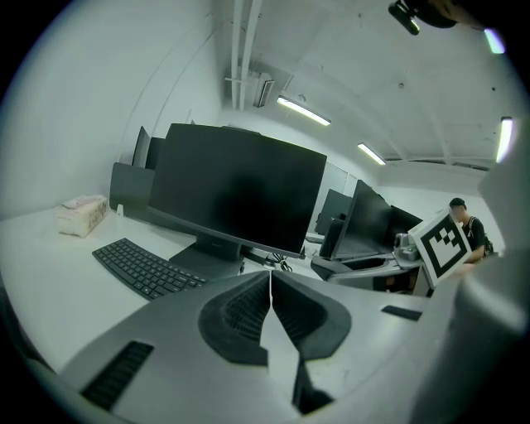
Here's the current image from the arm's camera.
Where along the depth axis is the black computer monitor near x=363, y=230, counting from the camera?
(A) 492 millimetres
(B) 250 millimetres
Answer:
(A) 492 millimetres
